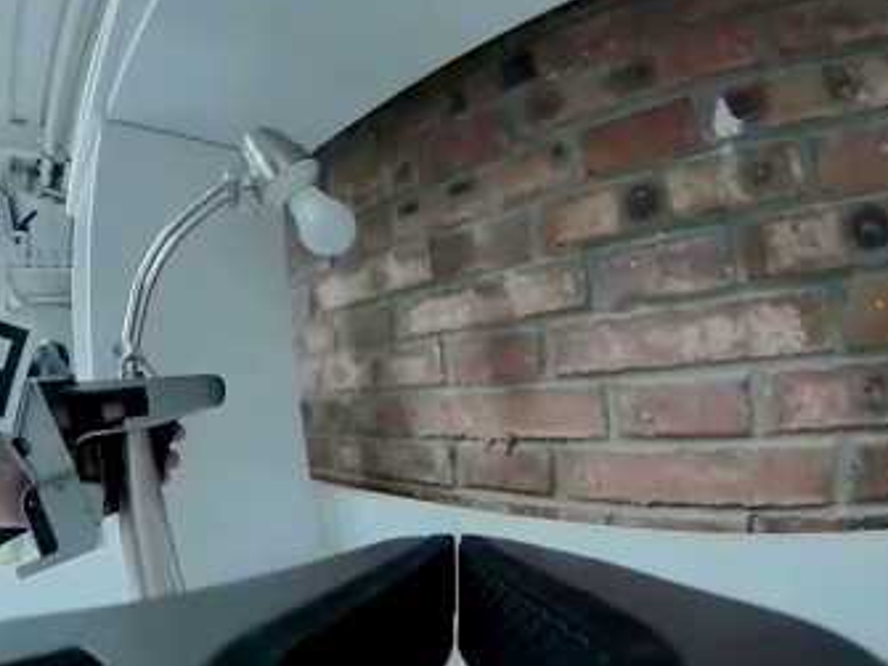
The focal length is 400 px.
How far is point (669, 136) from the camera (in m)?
0.29
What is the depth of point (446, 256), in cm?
42.8
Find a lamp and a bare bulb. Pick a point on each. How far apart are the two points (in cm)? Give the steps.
Lamp: at (282, 176), depth ≈ 29.3 cm
Bare bulb: at (322, 218), depth ≈ 30.9 cm
Difference in the image plane ≈ 4.5 cm
Depth difference = 30.9 - 29.3 = 1.6 cm
Distance = √(difference in the image plane² + depth difference²) = √(4.5² + 1.6²) = 4.8 cm
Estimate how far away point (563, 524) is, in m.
0.30
